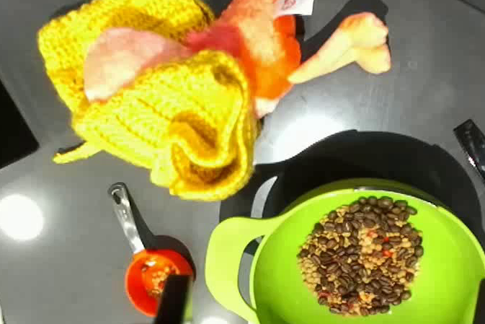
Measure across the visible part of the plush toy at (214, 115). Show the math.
True size ≈ 13.1 cm
Endpoints: (214, 20), (214, 200)
Apparent size = 200 - 20 = 180 px
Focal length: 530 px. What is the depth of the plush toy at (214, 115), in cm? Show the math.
Distance from the camera = focal length · true size / apparent size = 530 · 13.1 / 180 = 38.6 cm
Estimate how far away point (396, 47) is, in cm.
42.4
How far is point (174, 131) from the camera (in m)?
0.384
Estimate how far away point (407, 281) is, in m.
0.484
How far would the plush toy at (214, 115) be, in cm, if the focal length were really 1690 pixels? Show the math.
Distance from the camera = focal length · true size / apparent size = 1690 · 13.1 / 180 = 123.0 cm
